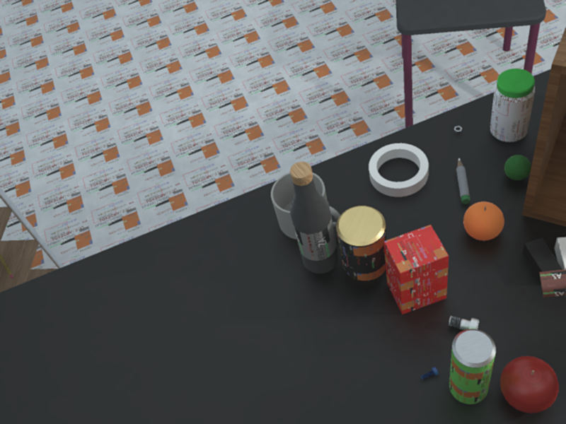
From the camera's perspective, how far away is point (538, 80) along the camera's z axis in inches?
50.33

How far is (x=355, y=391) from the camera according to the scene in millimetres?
978

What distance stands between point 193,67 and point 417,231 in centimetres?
203.8

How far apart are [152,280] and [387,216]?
41.6 cm

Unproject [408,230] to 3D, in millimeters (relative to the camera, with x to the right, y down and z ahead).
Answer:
(210, 30, 1127)

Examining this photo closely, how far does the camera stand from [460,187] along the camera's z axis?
114.7 centimetres

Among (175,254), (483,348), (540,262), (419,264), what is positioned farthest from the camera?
(175,254)

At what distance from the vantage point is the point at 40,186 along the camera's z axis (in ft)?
8.406

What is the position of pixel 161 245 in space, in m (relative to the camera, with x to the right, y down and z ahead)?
(-0.215, 0.060, 1.194)

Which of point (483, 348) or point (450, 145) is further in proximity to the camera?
point (450, 145)

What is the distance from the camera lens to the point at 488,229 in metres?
1.051

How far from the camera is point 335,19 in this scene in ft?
9.382

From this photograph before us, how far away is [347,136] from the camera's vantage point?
245.4 cm

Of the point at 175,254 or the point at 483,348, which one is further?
the point at 175,254

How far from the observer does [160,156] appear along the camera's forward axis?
255.1cm

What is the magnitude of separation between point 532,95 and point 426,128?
203 mm

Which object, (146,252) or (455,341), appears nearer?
(455,341)

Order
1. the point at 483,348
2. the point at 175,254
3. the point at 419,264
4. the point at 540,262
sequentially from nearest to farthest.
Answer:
1. the point at 483,348
2. the point at 419,264
3. the point at 540,262
4. the point at 175,254

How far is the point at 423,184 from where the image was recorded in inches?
46.19

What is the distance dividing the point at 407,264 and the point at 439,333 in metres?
0.139

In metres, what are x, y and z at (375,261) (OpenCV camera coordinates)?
(0.142, 0.077, 1.040)

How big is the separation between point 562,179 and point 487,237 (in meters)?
0.180

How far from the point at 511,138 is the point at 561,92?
23.0cm
